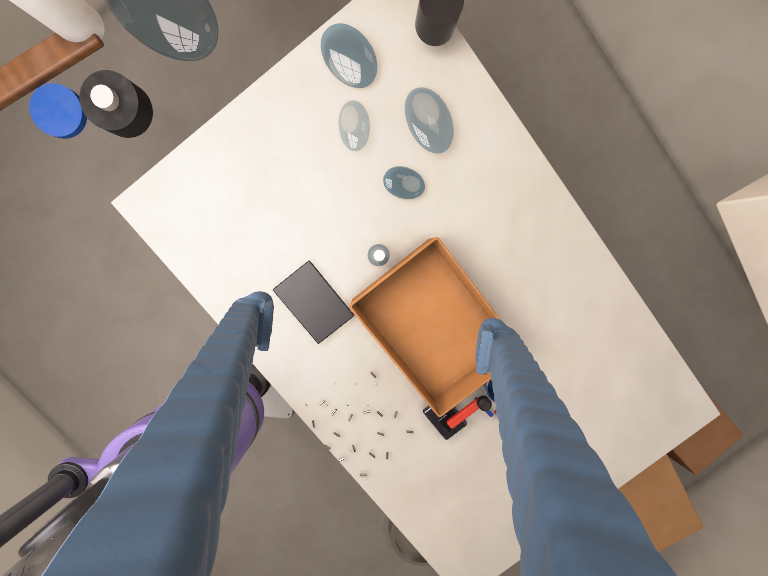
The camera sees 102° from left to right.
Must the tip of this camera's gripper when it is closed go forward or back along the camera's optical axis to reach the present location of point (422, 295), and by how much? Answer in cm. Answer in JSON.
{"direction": "forward", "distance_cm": 75.9}

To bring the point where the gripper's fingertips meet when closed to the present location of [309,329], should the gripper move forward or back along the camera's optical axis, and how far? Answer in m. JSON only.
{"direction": "forward", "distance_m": 0.756}

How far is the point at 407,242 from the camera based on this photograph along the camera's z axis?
1.05 m

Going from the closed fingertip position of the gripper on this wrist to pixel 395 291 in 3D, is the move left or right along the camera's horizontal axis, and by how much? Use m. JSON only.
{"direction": "right", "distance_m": 0.046}

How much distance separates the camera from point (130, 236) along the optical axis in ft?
5.59

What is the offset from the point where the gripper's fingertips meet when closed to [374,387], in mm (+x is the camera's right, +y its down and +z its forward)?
(-26, 309, 797)

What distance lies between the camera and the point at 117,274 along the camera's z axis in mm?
1724

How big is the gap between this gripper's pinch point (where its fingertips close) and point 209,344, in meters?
0.16

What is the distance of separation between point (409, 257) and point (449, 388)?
1.605 ft

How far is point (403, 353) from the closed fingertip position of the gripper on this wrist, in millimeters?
804

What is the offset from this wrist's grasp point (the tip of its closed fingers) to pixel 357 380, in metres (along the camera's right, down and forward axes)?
(-0.085, 0.283, 0.792)

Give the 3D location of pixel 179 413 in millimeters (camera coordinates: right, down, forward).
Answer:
(-61, 37, 93)

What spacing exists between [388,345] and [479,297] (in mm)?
334

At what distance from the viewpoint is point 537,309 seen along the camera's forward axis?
3.566 ft

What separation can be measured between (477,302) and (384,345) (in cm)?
34.9

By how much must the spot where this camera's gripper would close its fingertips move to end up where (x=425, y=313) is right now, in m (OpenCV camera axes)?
(0.148, 0.047, 0.766)

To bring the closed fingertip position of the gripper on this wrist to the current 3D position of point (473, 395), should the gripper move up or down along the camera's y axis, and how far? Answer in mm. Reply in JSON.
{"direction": "down", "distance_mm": 342}

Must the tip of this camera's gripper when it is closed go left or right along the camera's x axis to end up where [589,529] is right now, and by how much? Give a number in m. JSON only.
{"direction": "right", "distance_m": 0.053}

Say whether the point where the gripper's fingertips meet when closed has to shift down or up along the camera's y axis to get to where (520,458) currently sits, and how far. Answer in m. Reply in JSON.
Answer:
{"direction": "down", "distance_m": 0.019}

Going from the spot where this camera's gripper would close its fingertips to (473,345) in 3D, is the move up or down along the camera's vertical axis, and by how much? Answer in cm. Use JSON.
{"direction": "down", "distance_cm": 15.9}
